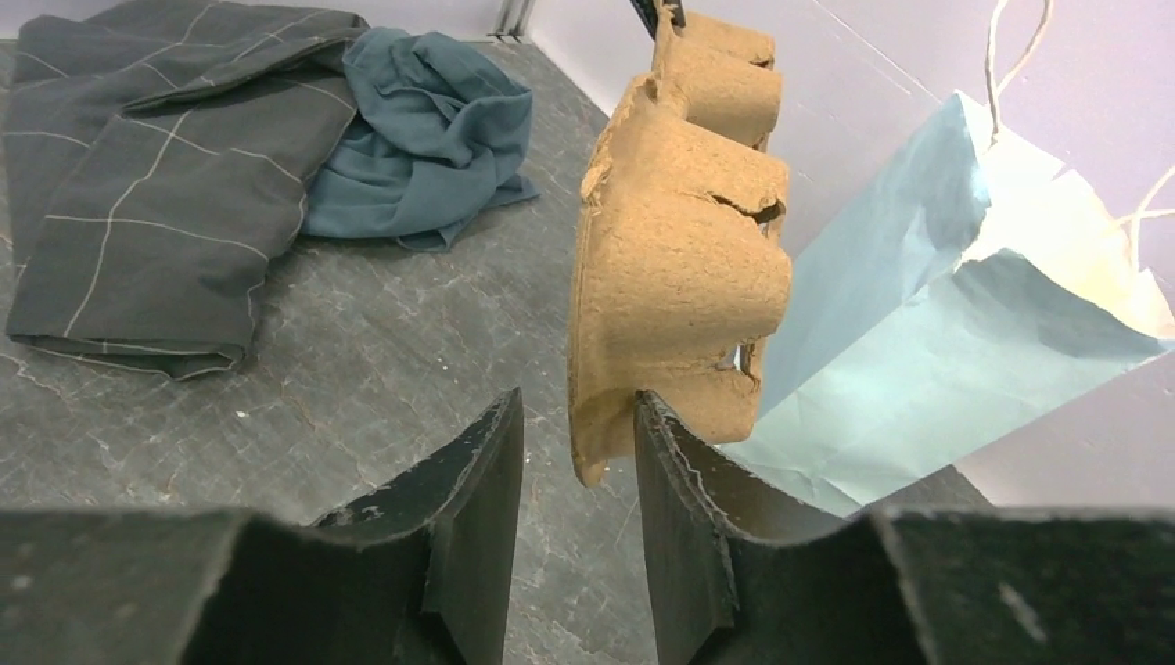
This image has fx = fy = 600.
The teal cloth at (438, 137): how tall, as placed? 10.6 centimetres
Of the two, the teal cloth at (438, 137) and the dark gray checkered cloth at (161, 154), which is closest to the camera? the dark gray checkered cloth
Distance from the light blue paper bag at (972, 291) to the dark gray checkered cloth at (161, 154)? 49.4 centimetres
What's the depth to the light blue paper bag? 31.8 centimetres
